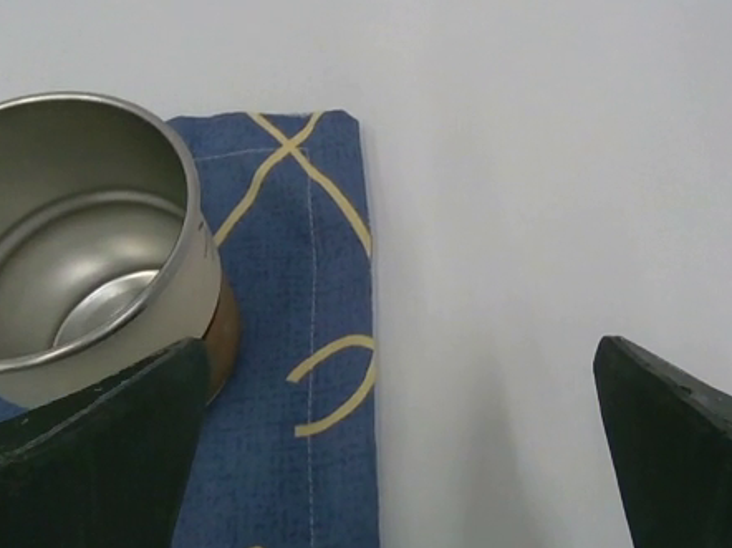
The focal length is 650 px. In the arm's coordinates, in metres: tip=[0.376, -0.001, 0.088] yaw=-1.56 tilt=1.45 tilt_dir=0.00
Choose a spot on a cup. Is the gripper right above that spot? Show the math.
Cup: at (52, 252)
Where the gripper would land: (399, 449)
Offset right in the image ~ -0.109 m
Offset up in the image ~ 0.051 m
Image right, in the arm's axes = (cos(yaw), sin(yaw)) = (cos(-1.56), sin(-1.56)) = (0.011, -1.000)
Image up, in the arm's axes = (-sin(yaw), cos(yaw)) = (1.000, 0.011)
Move = offset right * image right + offset up * image up = -0.109 * (0.011, -1.000) + 0.051 * (1.000, 0.011) = (0.050, 0.110) m
Target = tip + move = (0.376, -0.001) + (0.050, 0.110) = (0.426, 0.109) m
Length of the move = sqrt(0.050**2 + 0.110**2) = 0.121 m
Lined up (within 0.02 m)? 0.121 >= 0.02, so no
